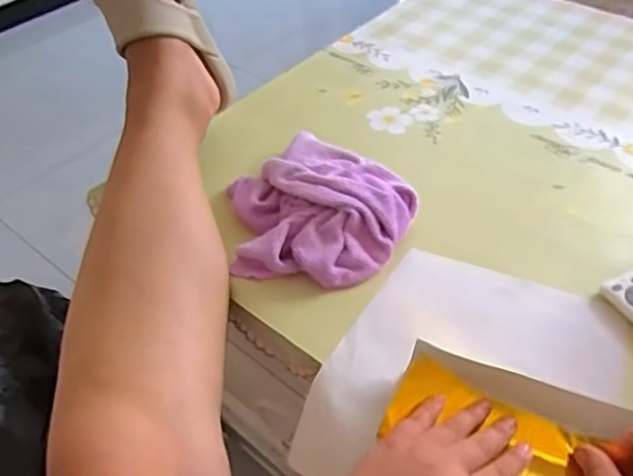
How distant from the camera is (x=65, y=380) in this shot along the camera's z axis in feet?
1.656

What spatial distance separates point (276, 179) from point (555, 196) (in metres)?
0.302

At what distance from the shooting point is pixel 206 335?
1.746 ft

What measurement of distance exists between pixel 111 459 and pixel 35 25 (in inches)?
83.30

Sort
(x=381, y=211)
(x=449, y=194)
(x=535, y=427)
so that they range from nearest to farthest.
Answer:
(x=535, y=427)
(x=381, y=211)
(x=449, y=194)

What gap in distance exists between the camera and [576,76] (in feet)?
2.740

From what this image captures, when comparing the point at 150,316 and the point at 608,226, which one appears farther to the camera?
the point at 608,226

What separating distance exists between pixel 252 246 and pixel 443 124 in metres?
0.317

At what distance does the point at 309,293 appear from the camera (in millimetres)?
597

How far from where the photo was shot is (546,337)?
0.544 metres

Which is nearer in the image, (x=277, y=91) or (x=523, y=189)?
(x=523, y=189)

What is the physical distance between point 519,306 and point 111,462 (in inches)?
14.34

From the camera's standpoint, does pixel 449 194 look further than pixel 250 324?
Yes

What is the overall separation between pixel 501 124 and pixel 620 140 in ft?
0.453

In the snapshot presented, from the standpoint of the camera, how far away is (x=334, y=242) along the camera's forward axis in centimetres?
58.9

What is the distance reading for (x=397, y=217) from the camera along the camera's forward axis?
60.8 cm

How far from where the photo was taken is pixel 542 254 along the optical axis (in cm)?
62.4

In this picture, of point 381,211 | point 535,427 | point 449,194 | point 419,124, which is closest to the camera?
point 535,427

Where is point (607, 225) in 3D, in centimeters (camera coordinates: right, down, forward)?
(29.8, -1.3, 64.0)

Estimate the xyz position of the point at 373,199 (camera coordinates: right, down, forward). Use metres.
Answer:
(0.055, -0.037, 0.601)

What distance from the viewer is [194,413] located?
486 mm

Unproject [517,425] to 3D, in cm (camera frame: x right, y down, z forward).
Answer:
(15.3, 14.2, 47.9)

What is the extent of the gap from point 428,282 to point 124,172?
311mm
